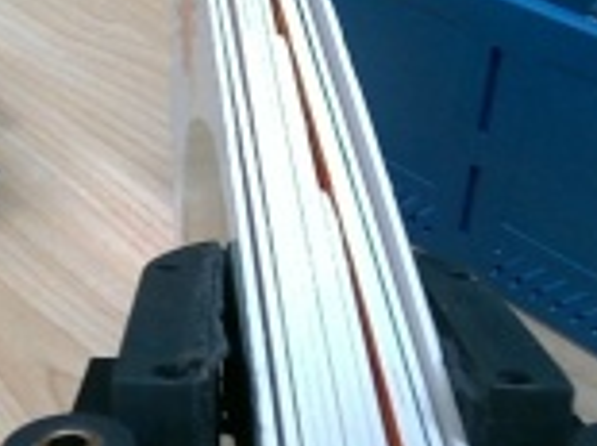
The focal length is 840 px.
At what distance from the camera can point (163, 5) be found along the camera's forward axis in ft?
1.201

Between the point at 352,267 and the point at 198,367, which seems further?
the point at 352,267

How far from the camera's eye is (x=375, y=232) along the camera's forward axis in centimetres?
10.3

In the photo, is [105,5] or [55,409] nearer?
[55,409]

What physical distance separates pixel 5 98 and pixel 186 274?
251 millimetres

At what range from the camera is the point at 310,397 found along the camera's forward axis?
83mm

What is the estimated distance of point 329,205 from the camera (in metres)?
0.110

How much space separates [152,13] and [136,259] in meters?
0.146

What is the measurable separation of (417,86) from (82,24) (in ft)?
0.607

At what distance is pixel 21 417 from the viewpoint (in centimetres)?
21.7

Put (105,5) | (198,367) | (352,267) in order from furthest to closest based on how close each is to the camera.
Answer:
(105,5)
(352,267)
(198,367)

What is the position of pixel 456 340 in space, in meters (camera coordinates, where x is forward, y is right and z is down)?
(0.088, 0.016, 0.012)

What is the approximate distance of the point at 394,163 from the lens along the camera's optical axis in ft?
0.819

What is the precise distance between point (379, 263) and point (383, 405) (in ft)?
0.066

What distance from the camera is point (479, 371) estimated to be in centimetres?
8.0

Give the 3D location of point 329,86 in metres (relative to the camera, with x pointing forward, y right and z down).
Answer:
(0.142, 0.005, -0.022)

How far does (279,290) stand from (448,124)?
14.2 cm

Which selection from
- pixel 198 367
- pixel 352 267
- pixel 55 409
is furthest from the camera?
pixel 55 409

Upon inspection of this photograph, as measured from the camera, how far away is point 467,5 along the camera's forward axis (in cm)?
20.4

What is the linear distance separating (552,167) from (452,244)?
47 millimetres

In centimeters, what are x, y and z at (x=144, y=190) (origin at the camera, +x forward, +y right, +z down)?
(28.0, -5.2, -1.1)

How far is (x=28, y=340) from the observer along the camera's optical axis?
0.235 m
